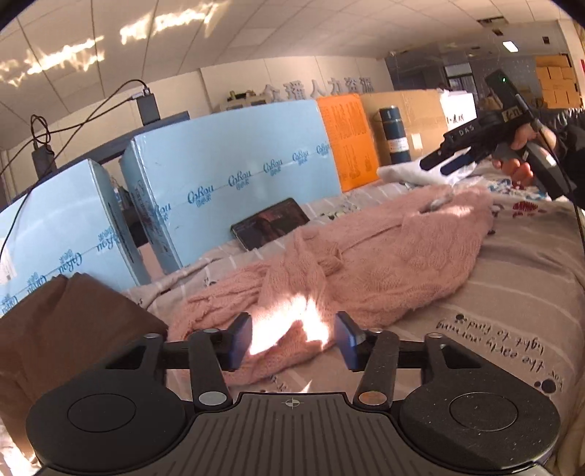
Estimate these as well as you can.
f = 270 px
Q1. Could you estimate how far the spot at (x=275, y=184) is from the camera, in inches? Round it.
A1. 22 in.

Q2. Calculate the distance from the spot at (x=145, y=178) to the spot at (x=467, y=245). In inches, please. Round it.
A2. 18 in.

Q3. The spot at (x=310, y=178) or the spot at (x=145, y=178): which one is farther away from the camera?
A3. The spot at (x=310, y=178).

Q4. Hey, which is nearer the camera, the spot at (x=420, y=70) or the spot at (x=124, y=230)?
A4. The spot at (x=124, y=230).

